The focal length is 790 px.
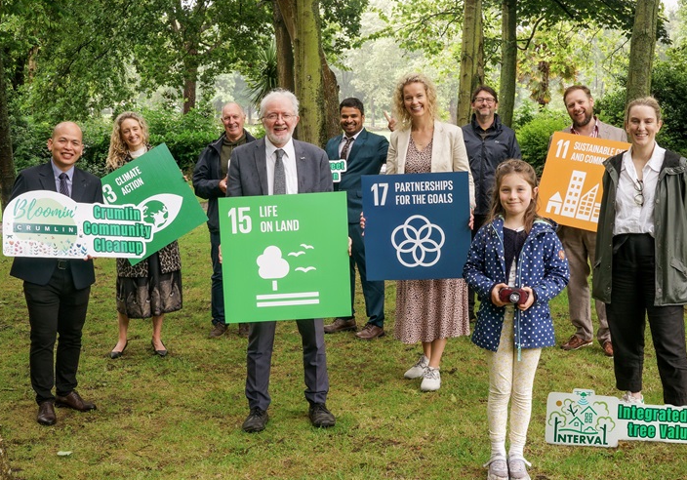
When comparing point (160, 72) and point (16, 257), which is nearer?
point (16, 257)

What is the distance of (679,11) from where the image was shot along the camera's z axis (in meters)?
51.1

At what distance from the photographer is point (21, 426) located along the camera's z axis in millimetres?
5689

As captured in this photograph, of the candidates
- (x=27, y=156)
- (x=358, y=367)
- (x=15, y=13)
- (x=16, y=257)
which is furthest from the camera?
(x=27, y=156)

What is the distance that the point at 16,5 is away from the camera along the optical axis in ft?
39.8

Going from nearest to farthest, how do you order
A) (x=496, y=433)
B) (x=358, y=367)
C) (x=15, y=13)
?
1. (x=496, y=433)
2. (x=358, y=367)
3. (x=15, y=13)

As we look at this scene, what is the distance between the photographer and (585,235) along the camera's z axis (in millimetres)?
7078

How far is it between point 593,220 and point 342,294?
9.17 ft

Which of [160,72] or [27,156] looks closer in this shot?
[160,72]

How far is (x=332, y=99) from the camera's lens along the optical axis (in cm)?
1534

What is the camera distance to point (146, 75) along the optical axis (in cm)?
2017

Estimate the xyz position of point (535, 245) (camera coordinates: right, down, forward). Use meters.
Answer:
(1.07, 0.03, 4.40)

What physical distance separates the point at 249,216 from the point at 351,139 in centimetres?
299

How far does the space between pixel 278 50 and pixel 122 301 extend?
28.3 feet

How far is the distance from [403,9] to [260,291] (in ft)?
78.6

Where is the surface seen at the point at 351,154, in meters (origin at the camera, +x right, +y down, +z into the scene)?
(0.08, -0.85, 7.86)

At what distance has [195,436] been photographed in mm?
5450

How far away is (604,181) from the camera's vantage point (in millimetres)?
5411

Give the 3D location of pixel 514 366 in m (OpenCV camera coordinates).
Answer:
(0.98, 0.73, 4.51)

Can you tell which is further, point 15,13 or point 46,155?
point 46,155

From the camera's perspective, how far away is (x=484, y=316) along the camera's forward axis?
4510 mm

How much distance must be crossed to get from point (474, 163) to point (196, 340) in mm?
3290

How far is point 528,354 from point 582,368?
2.48m
